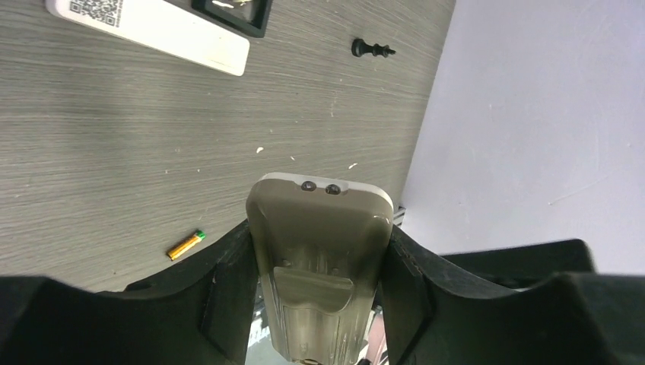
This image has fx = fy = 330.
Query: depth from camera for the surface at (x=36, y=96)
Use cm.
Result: Measured from the camera, the surface at (x=36, y=96) is 21.9 cm away.
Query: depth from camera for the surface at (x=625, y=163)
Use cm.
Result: Measured from the camera, the surface at (x=625, y=163) is 60.4 cm away.
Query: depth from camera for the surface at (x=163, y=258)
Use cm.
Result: Measured from the camera, the surface at (x=163, y=258) is 34.0 cm away.
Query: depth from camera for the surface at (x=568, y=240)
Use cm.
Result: Measured from the camera, the surface at (x=568, y=240) is 17.7 cm away.
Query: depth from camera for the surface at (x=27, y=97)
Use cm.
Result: Measured from the camera, the surface at (x=27, y=97) is 21.5 cm away.
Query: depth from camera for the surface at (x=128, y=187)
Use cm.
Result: Measured from the camera, the surface at (x=128, y=187) is 28.8 cm away.
